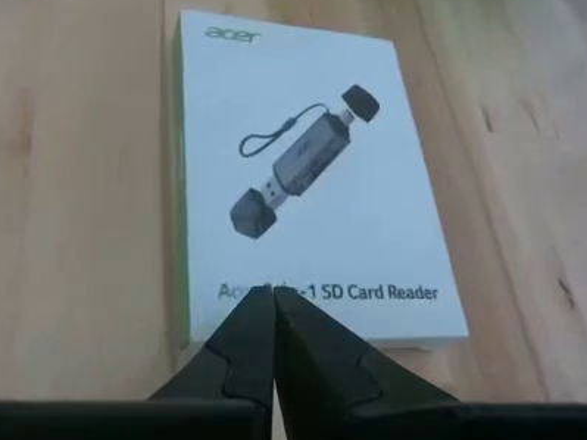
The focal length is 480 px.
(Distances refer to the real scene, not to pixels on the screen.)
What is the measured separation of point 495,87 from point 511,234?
0.246ft

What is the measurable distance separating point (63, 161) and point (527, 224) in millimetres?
173

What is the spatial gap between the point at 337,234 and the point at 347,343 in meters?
0.070

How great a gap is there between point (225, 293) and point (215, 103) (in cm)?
6.2

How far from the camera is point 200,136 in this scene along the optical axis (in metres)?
0.142

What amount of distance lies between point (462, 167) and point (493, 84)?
5.5 centimetres

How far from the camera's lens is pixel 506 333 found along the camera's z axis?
174 mm

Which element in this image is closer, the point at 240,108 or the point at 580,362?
the point at 240,108

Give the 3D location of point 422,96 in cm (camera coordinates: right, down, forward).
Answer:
(5.3, -5.2, 21.1)

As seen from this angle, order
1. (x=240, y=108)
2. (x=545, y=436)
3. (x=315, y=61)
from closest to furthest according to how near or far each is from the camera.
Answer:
(x=545, y=436) < (x=240, y=108) < (x=315, y=61)

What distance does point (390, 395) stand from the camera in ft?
0.205

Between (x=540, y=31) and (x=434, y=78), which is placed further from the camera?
(x=540, y=31)

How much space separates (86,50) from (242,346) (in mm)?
135

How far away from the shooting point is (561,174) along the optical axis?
22.0 cm

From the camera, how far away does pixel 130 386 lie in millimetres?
122

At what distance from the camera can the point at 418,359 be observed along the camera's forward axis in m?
0.157

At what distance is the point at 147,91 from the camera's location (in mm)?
163

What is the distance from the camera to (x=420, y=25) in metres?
0.231

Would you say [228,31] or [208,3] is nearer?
[228,31]

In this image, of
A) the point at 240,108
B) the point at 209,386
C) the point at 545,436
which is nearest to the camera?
the point at 545,436

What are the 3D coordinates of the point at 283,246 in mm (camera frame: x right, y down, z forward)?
(-3, 8, 137)

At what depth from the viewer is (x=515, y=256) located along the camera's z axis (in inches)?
7.49

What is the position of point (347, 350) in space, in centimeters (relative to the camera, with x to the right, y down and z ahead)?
(0.8, 2.0, 7.5)
